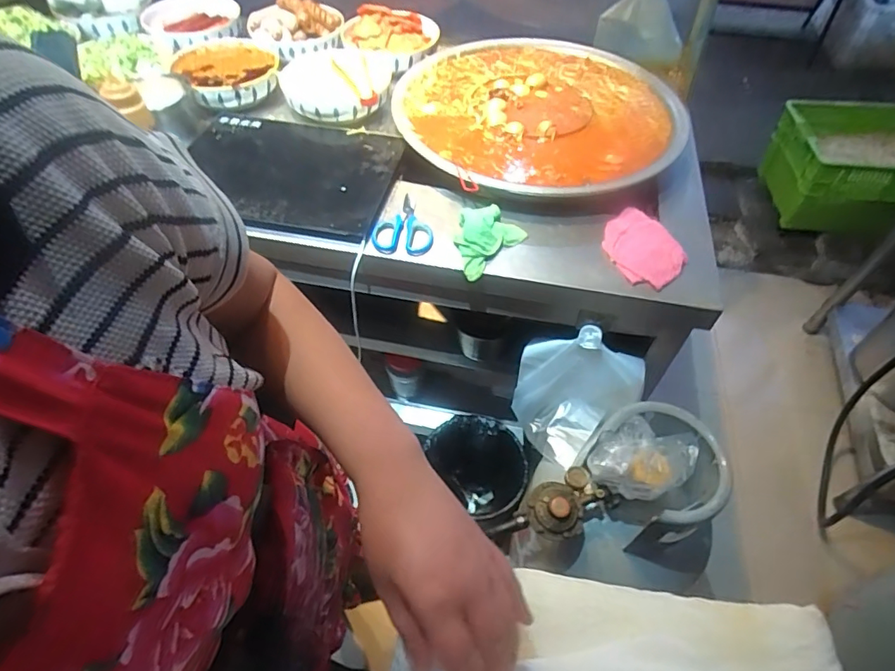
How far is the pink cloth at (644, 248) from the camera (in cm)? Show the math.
Opposite edges: (614, 217), (671, 282)
True size ≈ 14.2 cm
Apparent size = sqrt((671 - 614)^2 + (282 - 217)^2) = 86 px
Focal length ≈ 510 px
Distance from the camera = focal length * true size / apparent size = 510 * 14.2 / 86 = 84.2 cm
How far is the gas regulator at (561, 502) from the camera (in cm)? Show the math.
Opposite edges: (518, 518), (586, 469)
True size ≈ 12.7 cm
Apparent size = sqrt((586 - 518)^2 + (518 - 469)^2) = 84 px
Distance from the camera = focal length * true size / apparent size = 510 * 12.7 / 84 = 77.1 cm
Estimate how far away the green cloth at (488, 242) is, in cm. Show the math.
Opposite edges: (466, 279), (524, 230)
True size ≈ 12.7 cm
Apparent size = sqrt((524 - 466)^2 + (279 - 230)^2) = 76 px
Distance from the camera = focal length * true size / apparent size = 510 * 12.7 / 76 = 85.2 cm
